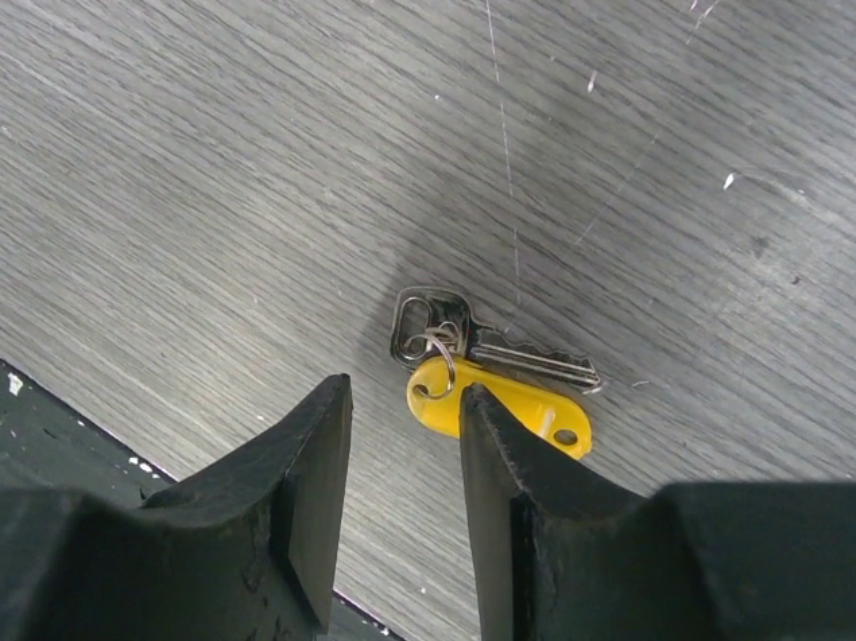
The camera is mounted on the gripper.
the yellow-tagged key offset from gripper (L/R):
1.4 inches to the right
